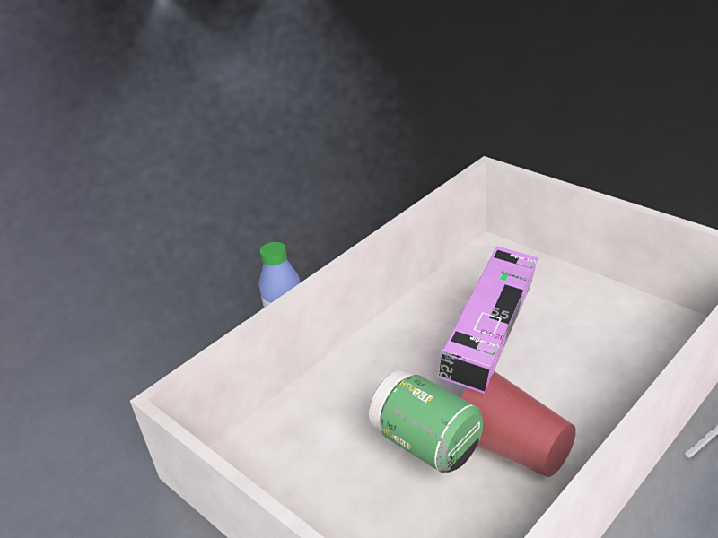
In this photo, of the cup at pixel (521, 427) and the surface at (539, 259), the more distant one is the surface at (539, 259).
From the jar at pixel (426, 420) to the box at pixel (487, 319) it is 13.9 centimetres.
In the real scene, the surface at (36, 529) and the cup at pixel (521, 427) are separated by 51.1 centimetres, point to point.
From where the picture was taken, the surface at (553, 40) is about 175.2 centimetres away.
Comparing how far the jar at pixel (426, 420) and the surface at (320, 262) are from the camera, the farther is the surface at (320, 262).
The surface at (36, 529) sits 81.5 centimetres from the camera.
